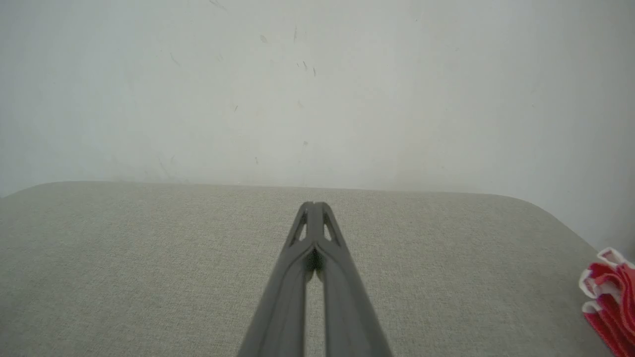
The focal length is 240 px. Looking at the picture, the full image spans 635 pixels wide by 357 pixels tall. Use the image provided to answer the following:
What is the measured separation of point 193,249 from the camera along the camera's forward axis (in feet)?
1.027

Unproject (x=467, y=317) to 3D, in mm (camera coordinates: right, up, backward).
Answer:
(135, -108, -217)

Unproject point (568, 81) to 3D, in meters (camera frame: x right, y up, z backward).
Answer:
(0.502, 0.236, -0.465)

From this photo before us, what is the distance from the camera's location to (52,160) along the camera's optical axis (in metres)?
0.613

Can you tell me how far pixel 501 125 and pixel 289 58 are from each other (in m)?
0.466

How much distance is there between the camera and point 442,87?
0.488 meters

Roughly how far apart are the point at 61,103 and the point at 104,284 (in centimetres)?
56.3

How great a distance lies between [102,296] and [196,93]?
431mm

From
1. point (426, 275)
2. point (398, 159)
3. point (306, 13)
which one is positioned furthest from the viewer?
point (398, 159)

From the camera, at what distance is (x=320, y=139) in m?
0.551

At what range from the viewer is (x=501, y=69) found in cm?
46.6

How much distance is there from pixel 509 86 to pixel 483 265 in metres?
0.413

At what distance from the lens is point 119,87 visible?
522 millimetres

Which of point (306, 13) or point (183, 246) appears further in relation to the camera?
point (306, 13)

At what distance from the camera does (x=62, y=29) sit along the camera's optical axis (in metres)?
0.473

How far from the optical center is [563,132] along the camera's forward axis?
510mm

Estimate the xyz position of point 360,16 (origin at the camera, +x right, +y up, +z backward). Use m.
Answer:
(0.079, 0.334, -0.443)

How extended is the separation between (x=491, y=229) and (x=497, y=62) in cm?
34.7

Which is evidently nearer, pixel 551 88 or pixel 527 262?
pixel 527 262

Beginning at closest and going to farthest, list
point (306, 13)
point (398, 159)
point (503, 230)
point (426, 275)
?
point (426, 275)
point (503, 230)
point (306, 13)
point (398, 159)

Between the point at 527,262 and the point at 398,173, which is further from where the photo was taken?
the point at 398,173

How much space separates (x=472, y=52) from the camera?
0.457 metres

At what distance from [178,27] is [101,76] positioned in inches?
8.51
